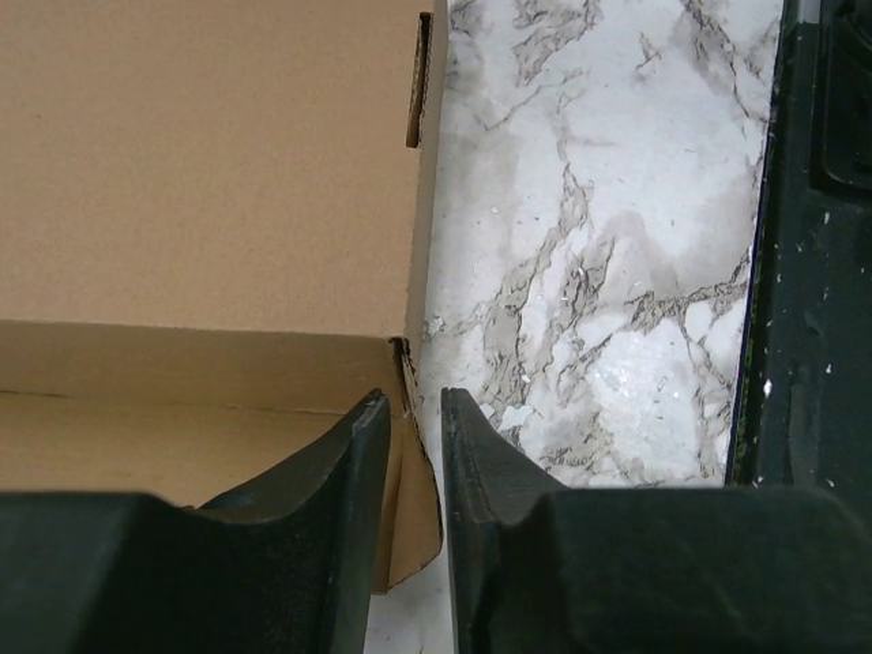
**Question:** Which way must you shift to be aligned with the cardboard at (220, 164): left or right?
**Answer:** Left.

